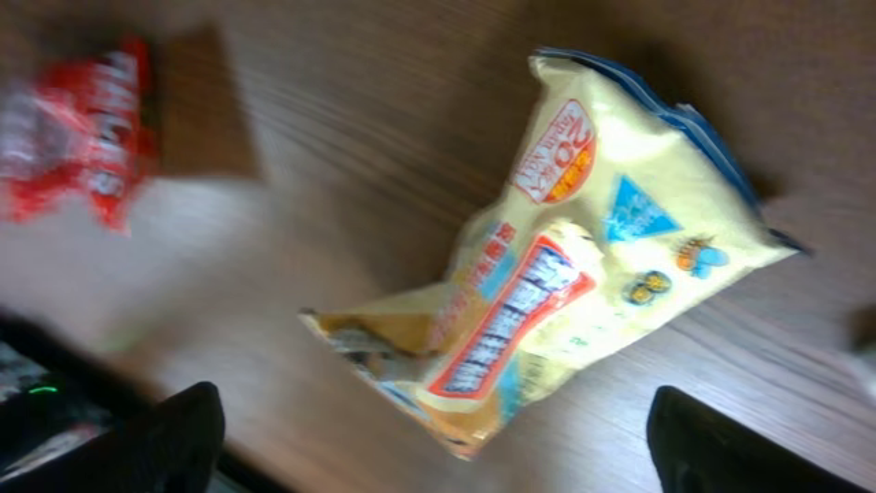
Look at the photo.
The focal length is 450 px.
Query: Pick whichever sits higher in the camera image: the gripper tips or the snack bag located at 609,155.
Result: The snack bag located at 609,155 is higher in the camera image.
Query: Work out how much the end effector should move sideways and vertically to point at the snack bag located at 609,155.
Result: The alignment correction needed for the snack bag located at 609,155 in the gripper's own frame is 0.065 m right and 0.033 m up.
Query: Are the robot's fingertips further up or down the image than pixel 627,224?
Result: In the image, the robot's fingertips appear further down.
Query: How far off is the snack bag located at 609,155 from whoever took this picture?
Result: The snack bag located at 609,155 has a depth from the camera of 0.165 m.
